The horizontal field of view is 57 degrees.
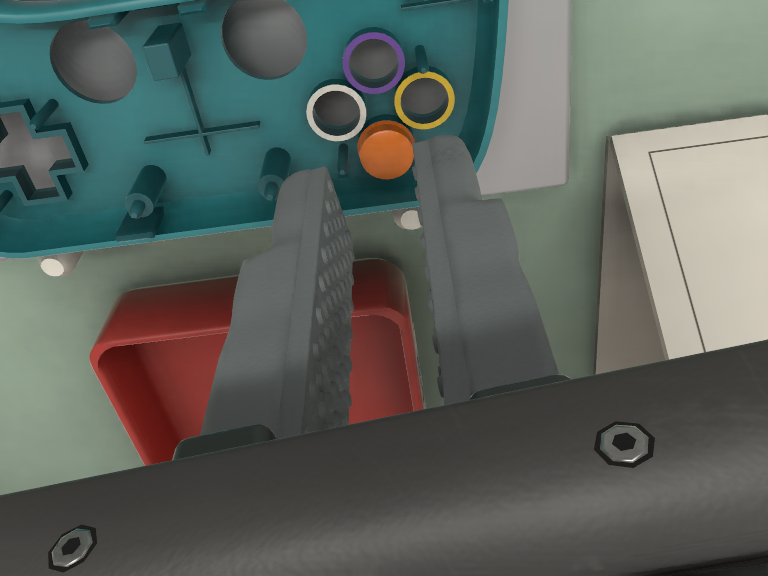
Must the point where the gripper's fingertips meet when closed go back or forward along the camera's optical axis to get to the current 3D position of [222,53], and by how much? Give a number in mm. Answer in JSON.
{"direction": "forward", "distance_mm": 19}

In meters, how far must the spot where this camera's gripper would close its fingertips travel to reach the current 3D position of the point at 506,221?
0.045

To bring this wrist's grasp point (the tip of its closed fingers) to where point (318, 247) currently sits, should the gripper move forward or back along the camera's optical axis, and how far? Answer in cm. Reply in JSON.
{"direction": "back", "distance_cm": 2.9}

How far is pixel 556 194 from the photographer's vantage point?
0.725 ft

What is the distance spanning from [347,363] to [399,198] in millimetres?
73

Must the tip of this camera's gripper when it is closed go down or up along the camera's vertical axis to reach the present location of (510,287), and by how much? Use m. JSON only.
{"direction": "down", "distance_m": 0.020}

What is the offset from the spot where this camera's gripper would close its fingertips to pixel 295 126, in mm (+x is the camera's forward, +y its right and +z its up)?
(31, -22, 21)

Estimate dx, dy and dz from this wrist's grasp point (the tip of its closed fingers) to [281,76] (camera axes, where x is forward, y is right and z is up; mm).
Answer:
(23, -25, 32)

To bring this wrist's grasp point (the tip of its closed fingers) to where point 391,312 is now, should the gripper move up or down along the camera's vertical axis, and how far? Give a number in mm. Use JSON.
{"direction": "down", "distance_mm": 27}

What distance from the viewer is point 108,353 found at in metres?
0.227

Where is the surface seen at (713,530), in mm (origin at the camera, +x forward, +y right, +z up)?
(51, 24, -17)

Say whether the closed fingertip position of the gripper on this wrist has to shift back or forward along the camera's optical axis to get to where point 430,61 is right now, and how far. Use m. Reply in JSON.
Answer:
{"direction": "forward", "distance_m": 0.021}

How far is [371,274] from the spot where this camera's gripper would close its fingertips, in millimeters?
72

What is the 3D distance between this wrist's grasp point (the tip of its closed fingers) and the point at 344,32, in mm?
45

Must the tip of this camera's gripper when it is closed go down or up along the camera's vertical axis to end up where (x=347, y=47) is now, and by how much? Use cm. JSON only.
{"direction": "up", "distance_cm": 3.6}

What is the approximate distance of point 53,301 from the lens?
24.2 centimetres

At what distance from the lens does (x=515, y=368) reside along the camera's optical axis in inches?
3.39

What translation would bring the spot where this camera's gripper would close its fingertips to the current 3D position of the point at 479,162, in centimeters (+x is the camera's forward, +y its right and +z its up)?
(2.5, 2.4, 1.1)

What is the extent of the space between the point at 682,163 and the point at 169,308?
0.519 feet

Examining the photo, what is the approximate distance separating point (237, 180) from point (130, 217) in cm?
3.1
